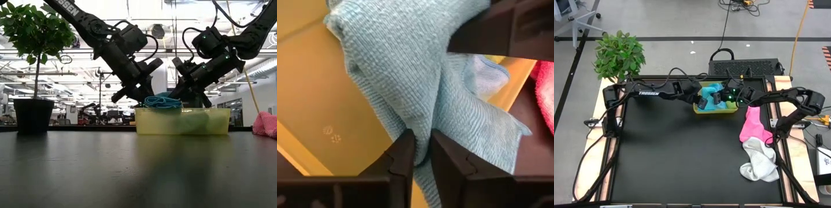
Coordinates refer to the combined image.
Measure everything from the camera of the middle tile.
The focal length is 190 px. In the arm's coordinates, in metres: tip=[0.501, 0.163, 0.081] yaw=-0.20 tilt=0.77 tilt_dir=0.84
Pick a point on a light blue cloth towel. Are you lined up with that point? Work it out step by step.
Light blue cloth towel: pixel (410, 75)
Going straight down, the gripper lands at: (380, 148)
Error right in the image ≈ -0.016 m (measured in the arm's xy plane; from this camera angle, the point appears right of the landing spot)
Error up in the image ≈ 0.029 m
Image right, in the arm's axes = (cos(yaw), sin(yaw)) = (cos(-0.20), sin(-0.20)) = (0.980, -0.199)
Image up, in the arm's axes = (-sin(yaw), cos(yaw)) = (0.199, 0.980)
Move = error right × image right + error up × image up = -0.016 × (0.980, -0.199) + 0.029 × (0.199, 0.980) = (-0.010, 0.032) m
Goal = tip + move = (0.501, 0.163) + (-0.010, 0.032) = (0.491, 0.195) m
Length of the move = √((-0.010)² + 0.032²) = 0.034 m
Lined up (within 0.02 m)? 0.034 ≥ 0.02, so no
